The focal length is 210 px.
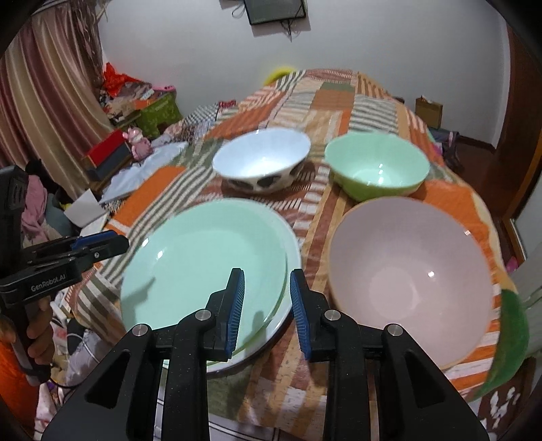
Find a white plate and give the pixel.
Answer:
[288,295]

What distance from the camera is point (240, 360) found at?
0.125 m

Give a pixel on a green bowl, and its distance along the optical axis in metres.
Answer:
(378, 166), 0.277 metres

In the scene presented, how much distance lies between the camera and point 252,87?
4.620ft

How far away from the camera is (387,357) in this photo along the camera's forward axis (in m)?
0.053

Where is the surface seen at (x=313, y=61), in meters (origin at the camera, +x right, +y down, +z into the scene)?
(0.348, -1.181, 1.145)

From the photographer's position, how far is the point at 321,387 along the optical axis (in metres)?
0.108

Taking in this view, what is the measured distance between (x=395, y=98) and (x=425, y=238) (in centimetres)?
99.4

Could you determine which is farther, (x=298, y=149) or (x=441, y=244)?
(x=298, y=149)

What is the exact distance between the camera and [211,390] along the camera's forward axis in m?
0.124

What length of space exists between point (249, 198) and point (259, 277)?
133 millimetres

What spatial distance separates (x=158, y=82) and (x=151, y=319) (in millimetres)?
2077

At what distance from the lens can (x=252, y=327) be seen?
0.142 metres

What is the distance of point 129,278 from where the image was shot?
0.198 meters

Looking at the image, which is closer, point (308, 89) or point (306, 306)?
point (306, 306)

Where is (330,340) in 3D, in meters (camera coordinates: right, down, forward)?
(0.024, 0.042, 0.066)

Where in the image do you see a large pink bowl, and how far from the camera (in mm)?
[410, 282], 156 mm

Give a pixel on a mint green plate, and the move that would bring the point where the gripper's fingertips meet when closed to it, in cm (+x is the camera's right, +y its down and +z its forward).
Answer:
[203,258], offset (-6.6, -0.1, 8.6)

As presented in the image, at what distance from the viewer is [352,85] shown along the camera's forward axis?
1.749 feet

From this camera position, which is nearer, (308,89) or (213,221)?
(213,221)

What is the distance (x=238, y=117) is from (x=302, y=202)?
413 millimetres
